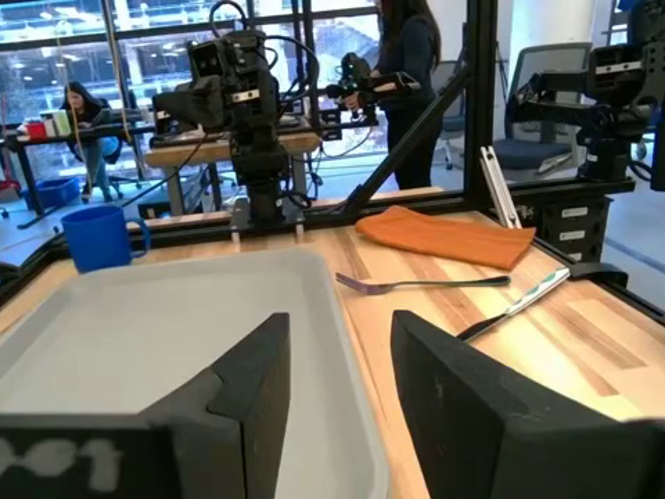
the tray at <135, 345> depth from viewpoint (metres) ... 0.455
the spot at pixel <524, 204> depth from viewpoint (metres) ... 0.808
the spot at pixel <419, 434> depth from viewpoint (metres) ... 0.090
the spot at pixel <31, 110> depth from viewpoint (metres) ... 4.233
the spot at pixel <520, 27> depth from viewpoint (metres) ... 3.485
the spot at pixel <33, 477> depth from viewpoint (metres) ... 0.035
